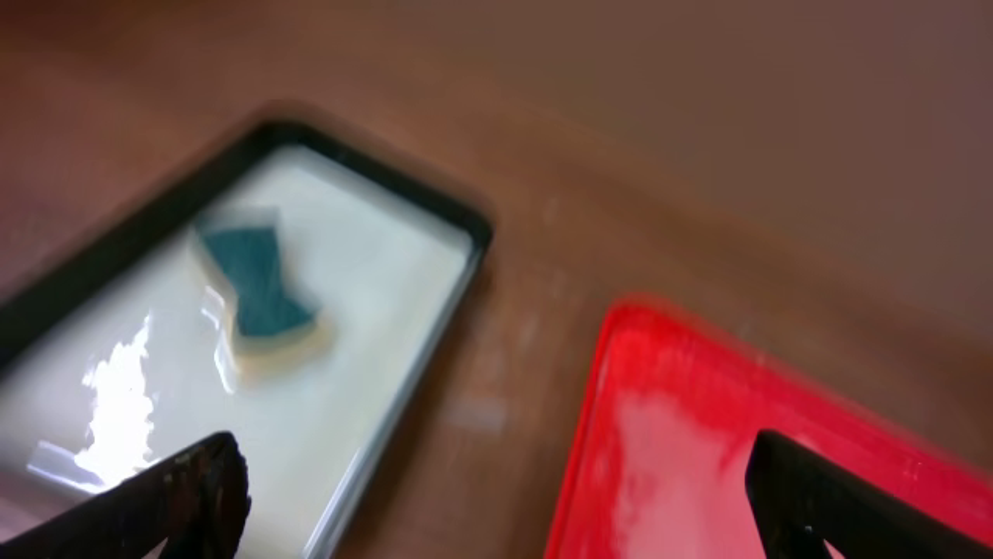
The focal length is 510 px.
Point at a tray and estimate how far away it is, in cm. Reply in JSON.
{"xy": [121, 388], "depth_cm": 25.2}
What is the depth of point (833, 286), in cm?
55.5
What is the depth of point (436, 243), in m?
0.385
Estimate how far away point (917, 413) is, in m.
0.468
